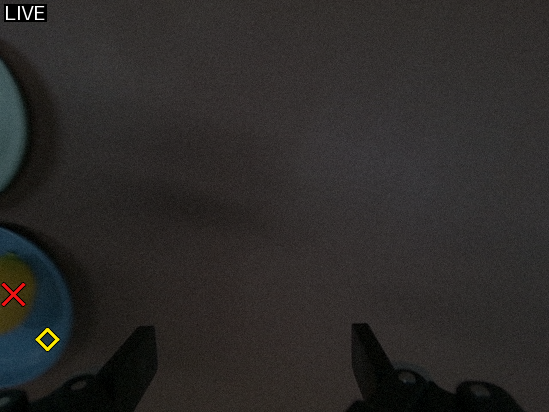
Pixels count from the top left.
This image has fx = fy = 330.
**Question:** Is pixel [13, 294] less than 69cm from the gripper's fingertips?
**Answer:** Yep

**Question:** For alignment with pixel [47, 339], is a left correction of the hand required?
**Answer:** Yep

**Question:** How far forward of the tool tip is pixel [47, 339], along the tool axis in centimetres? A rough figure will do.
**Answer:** Still 21cm.

